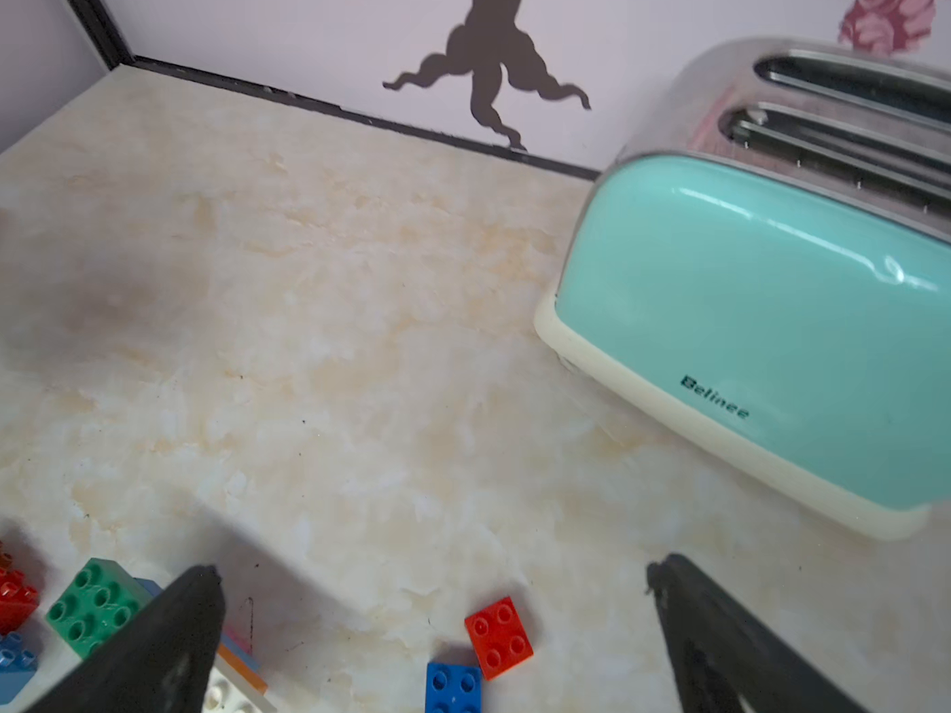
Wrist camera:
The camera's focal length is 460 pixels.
Right now, the small red lego brick seen at <496, 633> is 23 centimetres from the gripper tips.
The separation between the fingertips and the green brick seen at <102, 599> measures 26 centimetres.
The blue brick seen at <451, 680> is located 23 centimetres from the end effector's fingertips.
